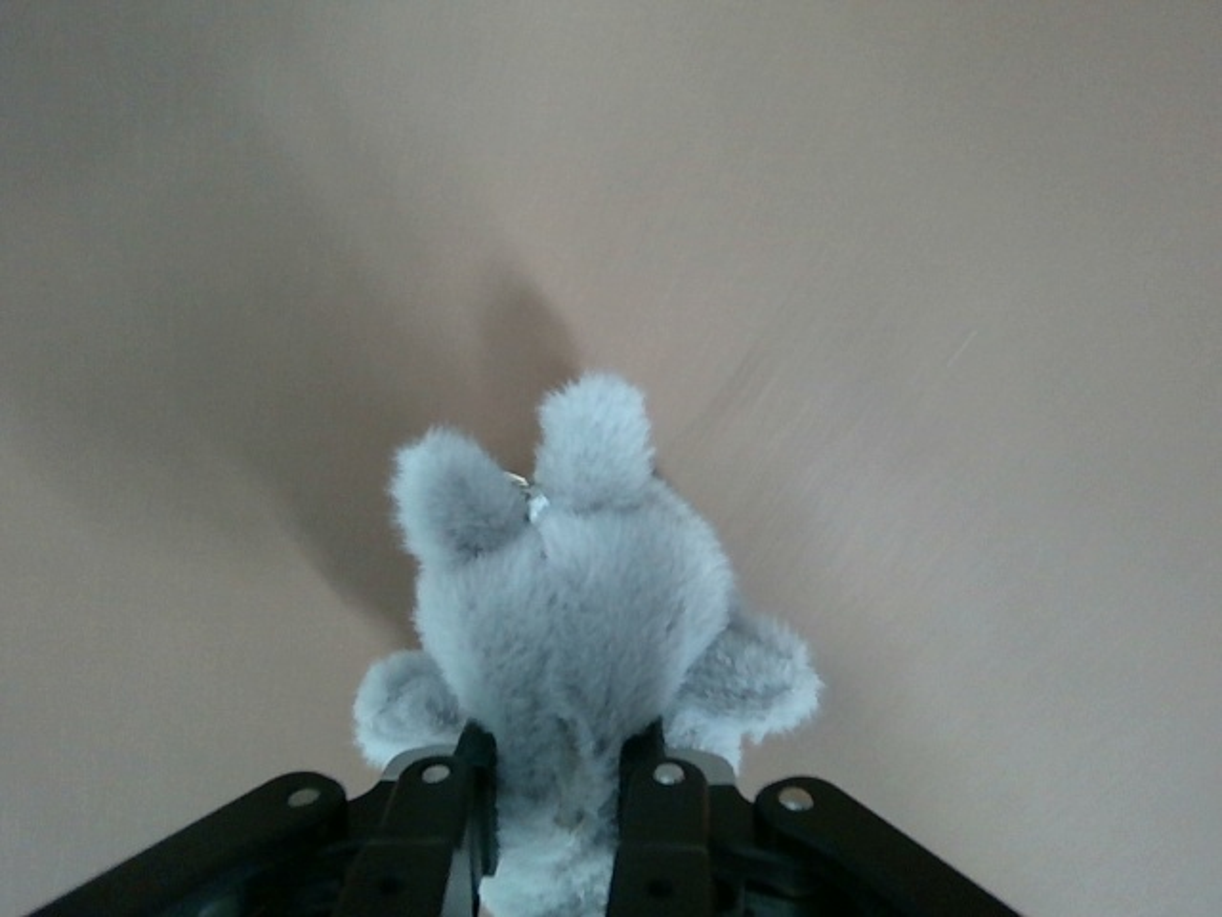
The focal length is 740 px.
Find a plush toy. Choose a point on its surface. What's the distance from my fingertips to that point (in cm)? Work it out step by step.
Where the fingertips would meet: at (570, 746), depth: about 16.4 cm
Plush toy: at (583, 619), depth: about 12.2 cm
Ahead = object depth - fingertip depth = 12.2 - 16.4 = -4.2 cm
Right of the fingertips: about 0.5 cm
Down from the fingertips: about -3.7 cm
Total distance = sqrt(ahead^2 + right^2 + down^2) = sqrt((-4.2)^2 + 0.5^2 + (-3.7)^2) = 5.6 cm
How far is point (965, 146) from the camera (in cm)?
16.7
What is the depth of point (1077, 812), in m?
0.23
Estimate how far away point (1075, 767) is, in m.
0.22
